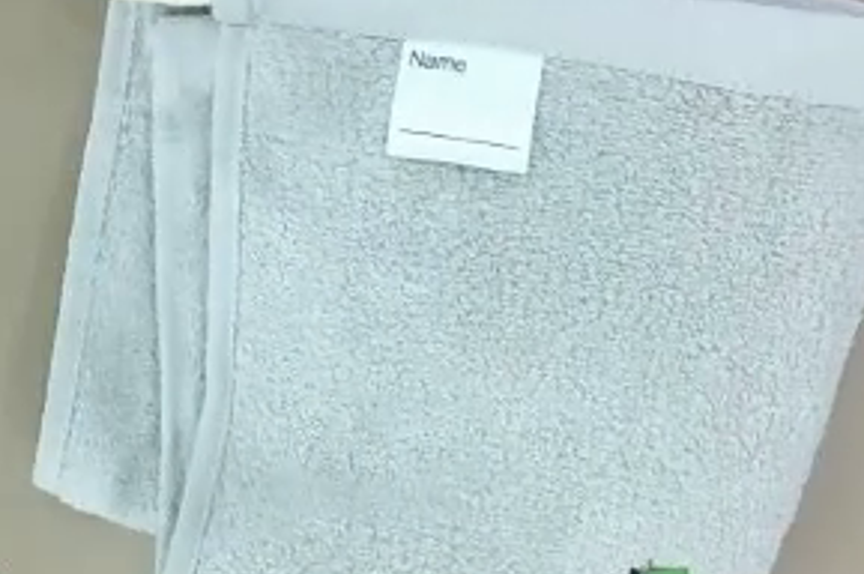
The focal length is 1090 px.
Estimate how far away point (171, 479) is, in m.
0.280
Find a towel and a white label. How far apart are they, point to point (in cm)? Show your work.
Towel: at (405, 402), depth ≈ 26.0 cm
White label: at (464, 100), depth ≈ 23.5 cm
Offset across the image ≈ 6.9 cm
Depth offset = 26.0 − 23.5 = 2.5 cm
Distance = √(offset across the image² + depth offset²) = √(6.9² + 2.5²) = 7.3 cm
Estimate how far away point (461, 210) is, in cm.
24.4
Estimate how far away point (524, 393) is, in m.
0.254
